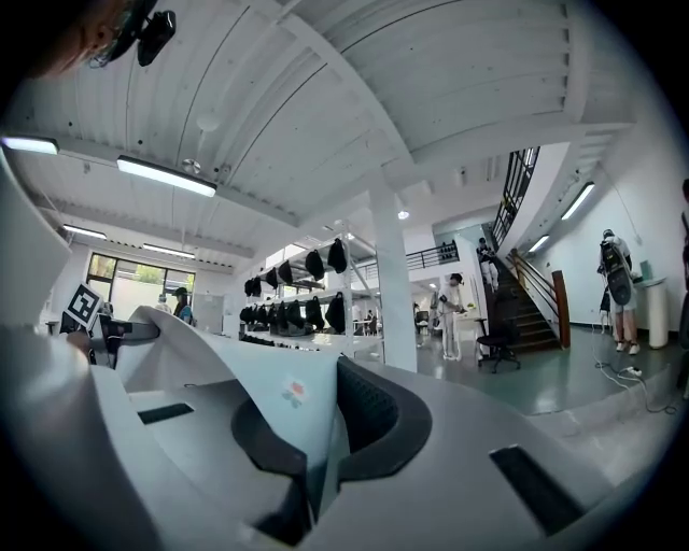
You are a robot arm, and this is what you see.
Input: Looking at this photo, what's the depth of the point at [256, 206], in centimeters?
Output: 202.9 cm
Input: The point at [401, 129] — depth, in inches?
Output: 47.4 in
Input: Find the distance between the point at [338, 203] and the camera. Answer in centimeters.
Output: 202.7 cm
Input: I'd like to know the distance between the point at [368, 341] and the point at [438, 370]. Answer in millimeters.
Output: 1763 mm
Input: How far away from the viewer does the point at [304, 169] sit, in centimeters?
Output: 168.6 cm
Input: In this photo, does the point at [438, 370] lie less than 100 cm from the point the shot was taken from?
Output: No
